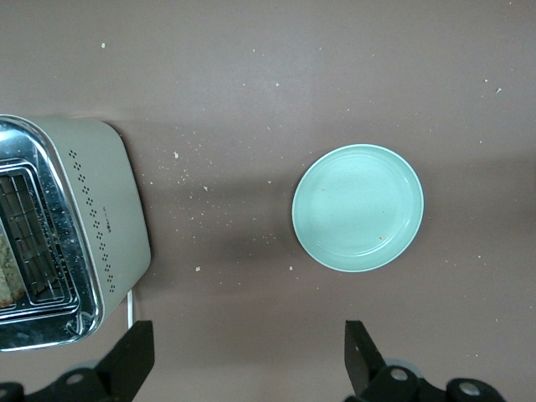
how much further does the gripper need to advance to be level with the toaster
The toaster is 6.4 inches ahead.
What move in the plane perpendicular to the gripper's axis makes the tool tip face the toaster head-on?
Move 7.4 inches to the left and 0.0 inches up to align with the toaster.
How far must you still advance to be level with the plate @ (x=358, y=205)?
That'd be 13.5 inches.
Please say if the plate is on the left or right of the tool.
Right!
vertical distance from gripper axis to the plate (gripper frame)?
Move 1.2 inches up.
